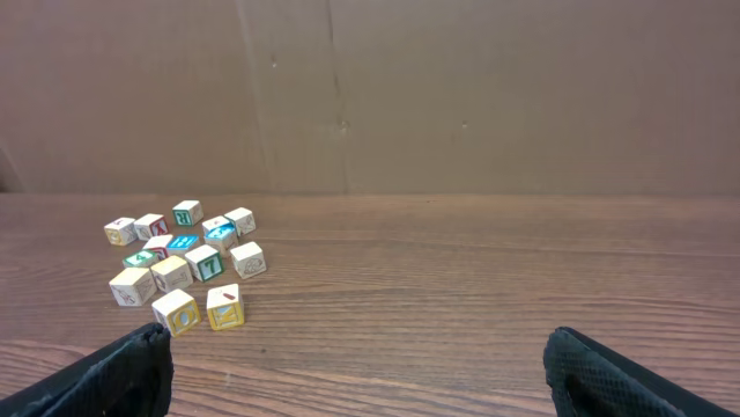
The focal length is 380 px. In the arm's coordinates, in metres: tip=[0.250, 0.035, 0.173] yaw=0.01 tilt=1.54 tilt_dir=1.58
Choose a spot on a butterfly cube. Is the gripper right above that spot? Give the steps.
Butterfly cube: at (132, 284)
Where the gripper would land: below the picture
Gap right in the picture ~ -0.268 m
Gap up in the picture ~ 0.257 m
Picture right, in the arm's axes = (cos(yaw), sin(yaw)) = (cos(0.01), sin(0.01)) = (1.000, 0.010)
Picture up, in the arm's axes = (-sin(yaw), cos(yaw)) = (-0.010, 1.000)
Move = gap right * picture right + gap up * picture up = -0.268 * (1.000, 0.010) + 0.257 * (-0.010, 1.000) = (-0.271, 0.254) m
New position = tip + move = (0.250, 0.035) + (-0.271, 0.254) = (-0.021, 0.289) m
Length of the move = sqrt((-0.271)**2 + 0.254**2) = 0.371 m
Lined up (within 0.02 m)? 0.371 >= 0.02, so no
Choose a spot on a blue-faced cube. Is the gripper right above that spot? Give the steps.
Blue-faced cube: at (204, 256)
Where the gripper would land: below the picture
Gap right in the picture ~ -0.205 m
Gap up in the picture ~ 0.301 m
Picture right, in the arm's axes = (cos(yaw), sin(yaw)) = (cos(0.01), sin(0.01)) = (1.000, 0.010)
Picture up, in the arm's axes = (-sin(yaw), cos(yaw)) = (-0.010, 1.000)
Move = gap right * picture right + gap up * picture up = -0.205 * (1.000, 0.010) + 0.301 * (-0.010, 1.000) = (-0.208, 0.299) m
New position = tip + move = (0.250, 0.035) + (-0.208, 0.299) = (0.042, 0.334) m
Length of the move = sqrt((-0.208)**2 + 0.299**2) = 0.364 m
Lined up (within 0.02 m)? 0.364 >= 0.02, so no
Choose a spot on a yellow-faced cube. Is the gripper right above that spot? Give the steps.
Yellow-faced cube: at (224, 306)
Where the gripper would land: below the picture
Gap right in the picture ~ -0.150 m
Gap up in the picture ~ 0.214 m
Picture right, in the arm's axes = (cos(yaw), sin(yaw)) = (cos(0.01), sin(0.01)) = (1.000, 0.010)
Picture up, in the arm's axes = (-sin(yaw), cos(yaw)) = (-0.010, 1.000)
Move = gap right * picture right + gap up * picture up = -0.150 * (1.000, 0.010) + 0.214 * (-0.010, 1.000) = (-0.152, 0.212) m
New position = tip + move = (0.250, 0.035) + (-0.152, 0.212) = (0.098, 0.247) m
Length of the move = sqrt((-0.152)**2 + 0.212**2) = 0.261 m
Lined up (within 0.02 m)? 0.261 >= 0.02, so no
